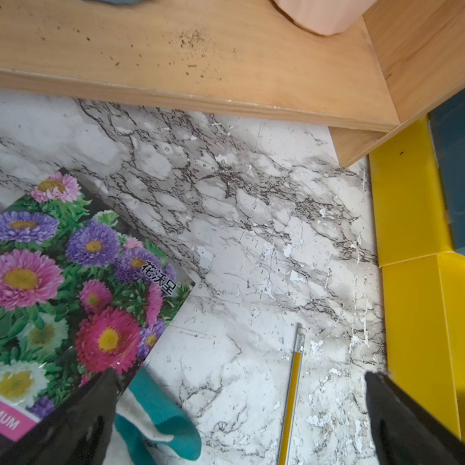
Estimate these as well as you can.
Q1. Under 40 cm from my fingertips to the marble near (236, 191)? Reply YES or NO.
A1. YES.

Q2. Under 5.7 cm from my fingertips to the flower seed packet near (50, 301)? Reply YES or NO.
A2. NO.

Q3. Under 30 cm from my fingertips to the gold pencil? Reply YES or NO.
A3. YES.

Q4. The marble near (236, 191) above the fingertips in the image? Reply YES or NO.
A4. YES.

